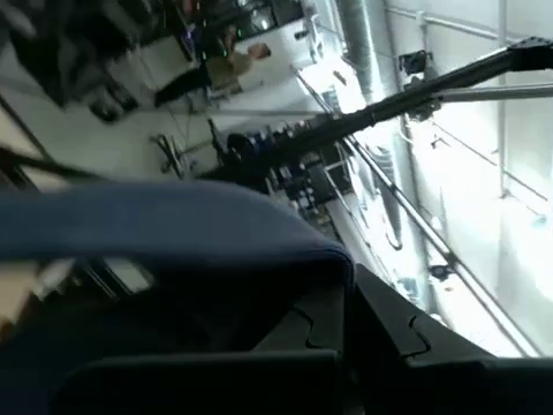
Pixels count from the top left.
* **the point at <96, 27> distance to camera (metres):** 0.5
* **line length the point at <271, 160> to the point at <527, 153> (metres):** 3.0
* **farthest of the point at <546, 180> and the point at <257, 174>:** point at <546, 180>
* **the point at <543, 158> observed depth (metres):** 2.8
